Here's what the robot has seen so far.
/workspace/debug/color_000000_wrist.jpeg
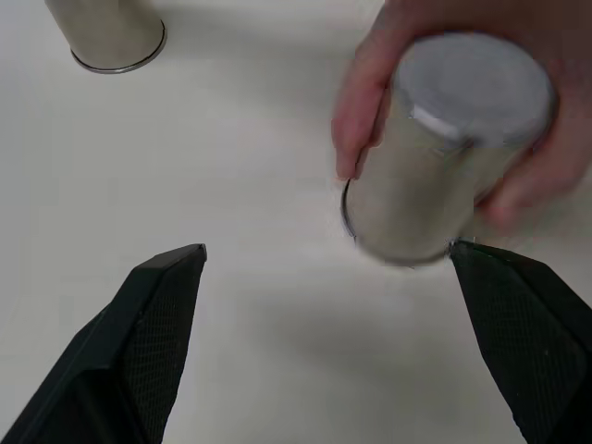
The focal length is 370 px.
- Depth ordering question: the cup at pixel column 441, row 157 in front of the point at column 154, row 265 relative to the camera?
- nope
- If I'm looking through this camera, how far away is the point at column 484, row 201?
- ~5.3 inches
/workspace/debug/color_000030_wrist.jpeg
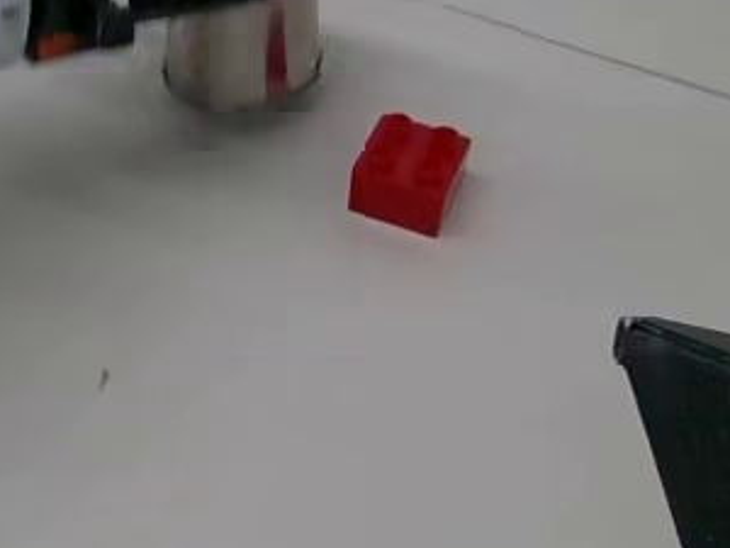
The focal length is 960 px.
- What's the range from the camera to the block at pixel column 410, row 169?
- ~12.2 inches
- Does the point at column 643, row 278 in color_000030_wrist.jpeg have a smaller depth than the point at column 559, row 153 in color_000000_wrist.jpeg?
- nope
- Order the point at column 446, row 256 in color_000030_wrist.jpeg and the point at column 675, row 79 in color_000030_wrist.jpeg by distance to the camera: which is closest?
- the point at column 446, row 256 in color_000030_wrist.jpeg
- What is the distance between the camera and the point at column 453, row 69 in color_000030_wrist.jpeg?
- ~14.8 inches
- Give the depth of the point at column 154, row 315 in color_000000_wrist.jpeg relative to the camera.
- ~2.6 inches
